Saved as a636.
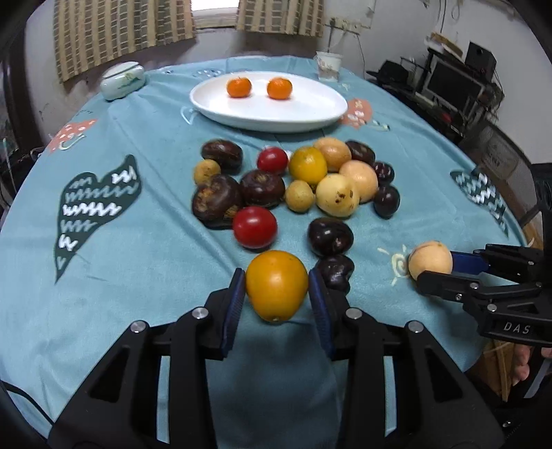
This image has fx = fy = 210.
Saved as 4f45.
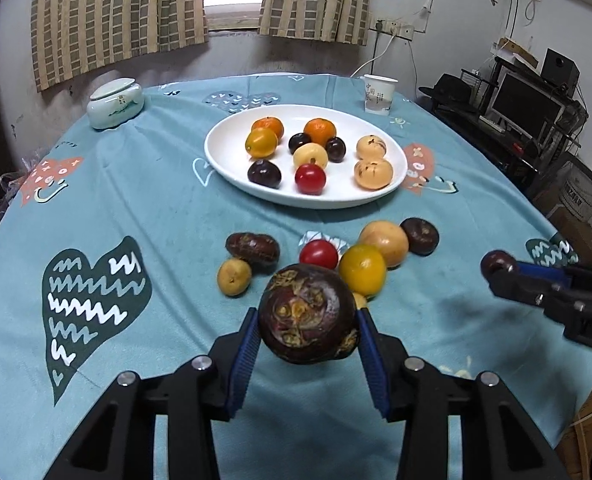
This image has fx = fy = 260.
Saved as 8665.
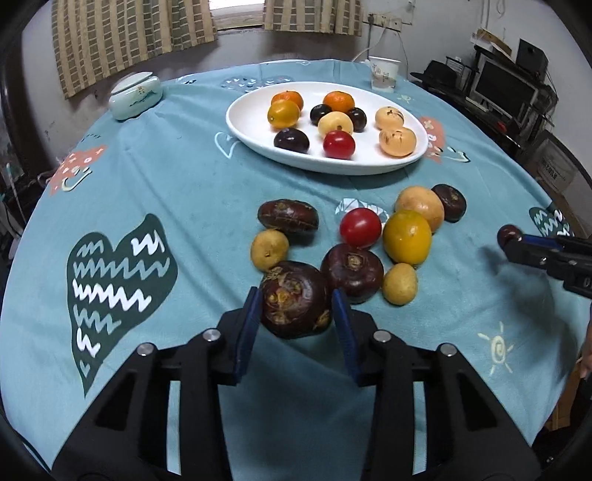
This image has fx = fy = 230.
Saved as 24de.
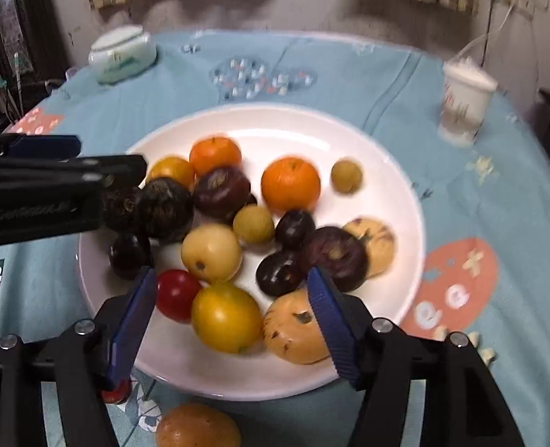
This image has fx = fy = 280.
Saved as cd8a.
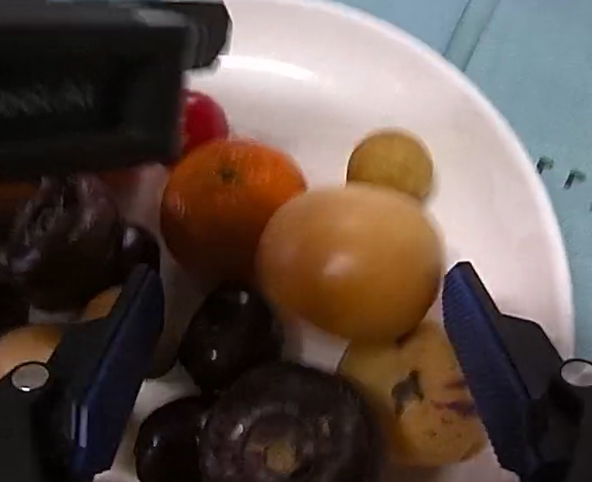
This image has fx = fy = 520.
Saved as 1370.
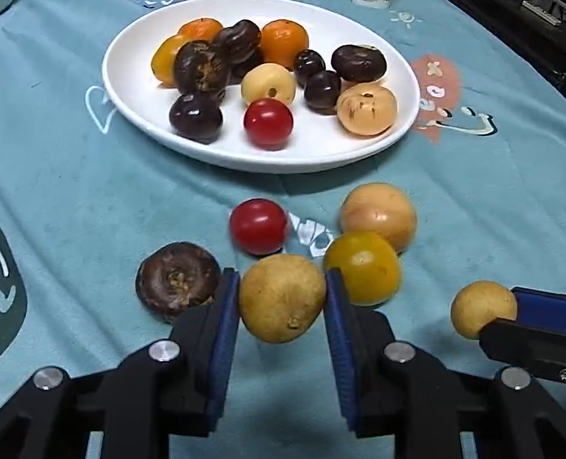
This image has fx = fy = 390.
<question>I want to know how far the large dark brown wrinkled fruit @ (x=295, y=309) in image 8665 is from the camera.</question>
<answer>11.9 centimeters.</answer>
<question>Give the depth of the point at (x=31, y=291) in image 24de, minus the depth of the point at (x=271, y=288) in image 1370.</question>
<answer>6.5 centimeters.</answer>
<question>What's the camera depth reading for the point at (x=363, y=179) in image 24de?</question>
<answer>23.0 centimeters.</answer>
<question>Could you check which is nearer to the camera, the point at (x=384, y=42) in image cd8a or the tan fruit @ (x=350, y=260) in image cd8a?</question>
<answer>The tan fruit @ (x=350, y=260) in image cd8a.</answer>
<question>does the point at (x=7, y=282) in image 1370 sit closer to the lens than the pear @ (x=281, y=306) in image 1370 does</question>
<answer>No.</answer>
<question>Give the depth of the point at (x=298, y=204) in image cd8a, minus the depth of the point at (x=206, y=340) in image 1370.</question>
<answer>3.9 centimeters.</answer>
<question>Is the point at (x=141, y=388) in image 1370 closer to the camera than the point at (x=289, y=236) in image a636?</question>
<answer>Yes.</answer>
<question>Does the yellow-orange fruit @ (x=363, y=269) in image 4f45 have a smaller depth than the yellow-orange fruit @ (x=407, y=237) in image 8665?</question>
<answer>No.</answer>
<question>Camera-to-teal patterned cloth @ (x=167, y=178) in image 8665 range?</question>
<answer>21.6 centimeters.</answer>
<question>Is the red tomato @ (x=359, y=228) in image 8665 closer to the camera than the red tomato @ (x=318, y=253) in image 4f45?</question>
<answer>Yes.</answer>
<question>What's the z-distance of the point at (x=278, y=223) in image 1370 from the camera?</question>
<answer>20.6 centimeters.</answer>
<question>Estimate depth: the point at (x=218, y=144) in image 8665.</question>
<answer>25.0 centimeters.</answer>
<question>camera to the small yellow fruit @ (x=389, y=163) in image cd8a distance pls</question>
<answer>15.7 centimeters.</answer>
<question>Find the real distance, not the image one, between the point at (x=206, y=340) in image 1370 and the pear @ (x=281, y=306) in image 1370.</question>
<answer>2.7 centimeters.</answer>
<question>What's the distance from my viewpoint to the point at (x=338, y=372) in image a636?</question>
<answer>10.2 centimeters.</answer>
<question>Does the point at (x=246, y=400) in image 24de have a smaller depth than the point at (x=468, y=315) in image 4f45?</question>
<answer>Yes.</answer>
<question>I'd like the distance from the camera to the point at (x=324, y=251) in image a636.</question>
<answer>14.8 centimeters.</answer>
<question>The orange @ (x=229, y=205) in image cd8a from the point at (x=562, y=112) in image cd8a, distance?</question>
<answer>14.2 centimeters.</answer>
